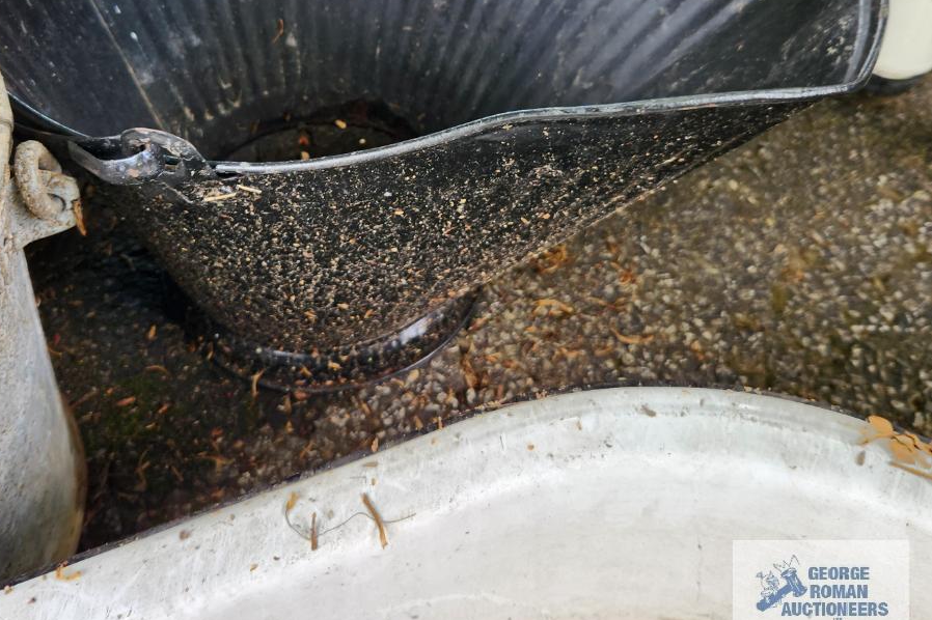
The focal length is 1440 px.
Need depth of the bucket base seen at [339, 362] from the camera. [m] Just the number.
0.729
